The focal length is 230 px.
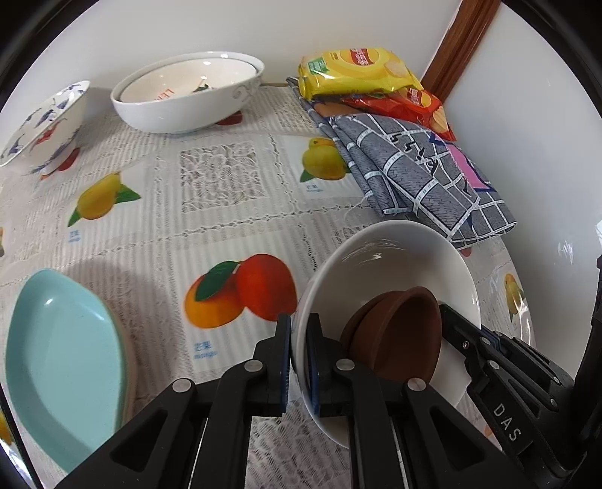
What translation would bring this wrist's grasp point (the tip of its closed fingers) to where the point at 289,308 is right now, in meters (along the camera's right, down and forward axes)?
(-0.005, -0.001, 0.036)

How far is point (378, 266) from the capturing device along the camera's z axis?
0.442ft

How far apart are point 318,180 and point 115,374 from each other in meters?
0.247

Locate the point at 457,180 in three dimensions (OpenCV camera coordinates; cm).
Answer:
(22.3, -11.3, 25.0)

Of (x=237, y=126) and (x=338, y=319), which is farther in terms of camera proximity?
(x=237, y=126)

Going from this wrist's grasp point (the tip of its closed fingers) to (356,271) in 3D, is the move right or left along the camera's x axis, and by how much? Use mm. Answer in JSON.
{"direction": "right", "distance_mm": 35}

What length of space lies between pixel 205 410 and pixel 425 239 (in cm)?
13.8

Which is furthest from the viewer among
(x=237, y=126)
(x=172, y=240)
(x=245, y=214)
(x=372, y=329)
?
(x=237, y=126)

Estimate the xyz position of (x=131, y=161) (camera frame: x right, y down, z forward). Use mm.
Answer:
(-182, -110, 189)

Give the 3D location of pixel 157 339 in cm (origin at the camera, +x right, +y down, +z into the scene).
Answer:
(-9.8, 5.5, 13.5)

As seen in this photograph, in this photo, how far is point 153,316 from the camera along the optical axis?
5.54 inches

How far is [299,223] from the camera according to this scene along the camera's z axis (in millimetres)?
198

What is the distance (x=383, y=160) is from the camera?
0.637 feet

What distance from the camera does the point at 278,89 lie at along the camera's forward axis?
0.308 m

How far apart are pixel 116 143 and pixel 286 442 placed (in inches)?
14.35

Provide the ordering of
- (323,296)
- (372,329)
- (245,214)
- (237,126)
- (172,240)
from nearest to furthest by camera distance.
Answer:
1. (372,329)
2. (323,296)
3. (172,240)
4. (245,214)
5. (237,126)

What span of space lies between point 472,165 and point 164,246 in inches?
16.73

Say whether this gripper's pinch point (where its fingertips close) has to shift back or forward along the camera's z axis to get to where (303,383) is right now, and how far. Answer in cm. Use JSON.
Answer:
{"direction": "back", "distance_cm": 4.7}

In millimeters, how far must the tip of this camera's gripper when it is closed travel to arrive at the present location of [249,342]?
43

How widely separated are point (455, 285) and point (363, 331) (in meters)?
0.080

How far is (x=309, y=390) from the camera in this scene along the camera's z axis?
8.2 centimetres

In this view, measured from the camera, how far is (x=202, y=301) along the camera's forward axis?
0.507 feet

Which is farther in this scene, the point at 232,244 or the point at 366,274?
the point at 232,244

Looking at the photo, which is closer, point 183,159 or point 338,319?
point 338,319

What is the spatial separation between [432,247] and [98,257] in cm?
25.4

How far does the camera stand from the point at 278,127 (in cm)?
25.6

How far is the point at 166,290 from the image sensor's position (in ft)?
0.495
